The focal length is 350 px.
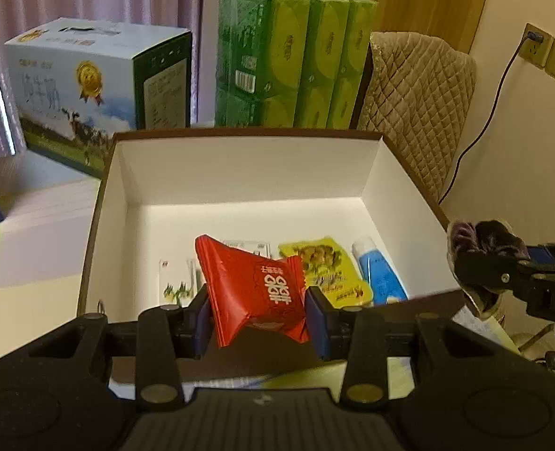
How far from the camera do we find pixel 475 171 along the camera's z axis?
86.1 cm

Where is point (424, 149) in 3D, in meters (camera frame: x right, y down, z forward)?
(0.379, -0.191, 0.830)

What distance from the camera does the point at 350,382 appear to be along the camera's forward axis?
2.64 inches

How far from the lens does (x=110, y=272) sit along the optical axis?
0.305 meters

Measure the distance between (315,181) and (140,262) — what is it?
0.823 ft

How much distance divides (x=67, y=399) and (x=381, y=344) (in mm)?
72

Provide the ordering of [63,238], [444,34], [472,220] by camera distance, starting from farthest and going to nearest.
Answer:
[472,220] > [444,34] > [63,238]

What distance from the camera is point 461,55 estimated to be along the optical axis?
70.5 cm

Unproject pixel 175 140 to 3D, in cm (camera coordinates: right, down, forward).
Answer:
(-11.7, -9.6, 38.1)

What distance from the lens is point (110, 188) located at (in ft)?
1.093

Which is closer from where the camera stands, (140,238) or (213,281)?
(213,281)

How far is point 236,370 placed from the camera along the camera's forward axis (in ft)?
0.937

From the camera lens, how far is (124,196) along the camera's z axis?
0.405 metres

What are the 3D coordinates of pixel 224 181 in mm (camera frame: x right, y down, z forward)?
(-67, -55, 440)

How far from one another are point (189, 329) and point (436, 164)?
0.930 m

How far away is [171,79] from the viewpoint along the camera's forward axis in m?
0.401

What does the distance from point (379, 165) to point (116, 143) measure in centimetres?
33.4

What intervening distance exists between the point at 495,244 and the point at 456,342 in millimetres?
138

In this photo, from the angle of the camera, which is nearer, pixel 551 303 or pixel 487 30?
pixel 551 303

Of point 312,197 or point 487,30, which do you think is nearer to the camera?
point 312,197

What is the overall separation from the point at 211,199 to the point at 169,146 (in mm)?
100

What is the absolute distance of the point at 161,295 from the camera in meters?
0.330

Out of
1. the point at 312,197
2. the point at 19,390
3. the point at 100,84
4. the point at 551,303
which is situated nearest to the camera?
the point at 19,390
